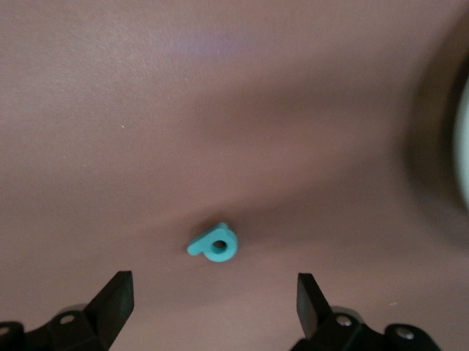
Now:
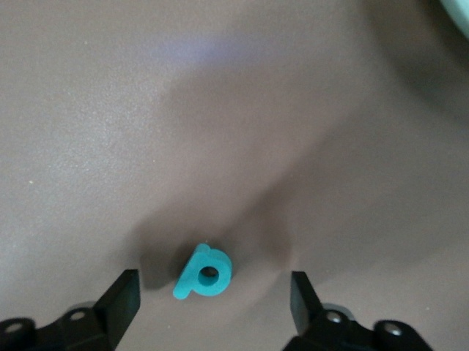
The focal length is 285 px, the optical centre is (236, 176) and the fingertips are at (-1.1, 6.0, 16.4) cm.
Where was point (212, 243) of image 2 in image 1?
[227, 224]
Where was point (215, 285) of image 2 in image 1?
[222, 254]
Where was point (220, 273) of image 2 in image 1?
[228, 246]
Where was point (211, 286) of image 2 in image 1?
[219, 254]
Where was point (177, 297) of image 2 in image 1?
[191, 258]
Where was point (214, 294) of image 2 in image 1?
[220, 260]
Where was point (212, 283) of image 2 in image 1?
[220, 252]
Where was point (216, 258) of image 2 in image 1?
[228, 236]
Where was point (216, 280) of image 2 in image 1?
[224, 251]
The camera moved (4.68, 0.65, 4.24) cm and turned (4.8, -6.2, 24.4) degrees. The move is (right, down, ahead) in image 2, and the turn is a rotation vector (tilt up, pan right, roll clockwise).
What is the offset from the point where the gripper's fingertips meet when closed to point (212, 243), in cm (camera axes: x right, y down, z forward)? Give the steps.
In image 1: (227, 224)
Lens distortion: small
Corrected for the turn = (227, 224) rotated by (-4.8, 6.2, -24.4) degrees = (283, 241)
Shift in x = 283 - 212 = 71 px
Pixels from centre = 283 - 236 = 47 px
Depth = (focal length * move right - pixels from centre * move ahead) / shift = (285 * 4.68 - 47 * 4.24) / 71 = (1333.8 - 199.28) / 71 = 1134.52 / 71 = 16.0 cm
Right of the camera = (x - centre x) * depth / focal length = (212 - 236) * 16.0 / 285 = -1.3 cm
Down from the camera = (y - centre y) * depth / focal length = (243 - 176) * 16.0 / 285 = 3.8 cm
Offset = (right, down, depth) - fingertips = (-1.3, 3.8, 16.0) - (-1.1, 6.0, 16.4) = (-0.2, -2.2, -0.4) cm
If I closed now, would that point be between the fingertips? no
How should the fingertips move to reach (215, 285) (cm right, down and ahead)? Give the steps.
In image 1: (222, 254)
Lens distortion: small
Corrected for the turn = (222, 254) rotated by (-4.8, 6.2, -24.4) degrees = (292, 272)
Shift in x = 292 - 215 = 77 px
Pixels from centre = 292 - 236 = 56 px
Depth = (focal length * move right - pixels from centre * move ahead) / shift = (285 * 4.68 - 56 * 4.24) / 77 = (1333.8 - 237.44) / 77 = 1096.36 / 77 = 14.2 cm
Right of the camera = (x - centre x) * depth / focal length = (215 - 236) * 14.2 / 285 = -1.0 cm
Down from the camera = (y - centre y) * depth / focal length = (285 - 176) * 14.2 / 285 = 5.4 cm
Offset = (right, down, depth) - fingertips = (-1.0, 5.4, 14.2) - (-1.1, 6.0, 16.4) = (0.1, -0.6, -2.2) cm
If I closed now, would that point be between the fingertips? yes
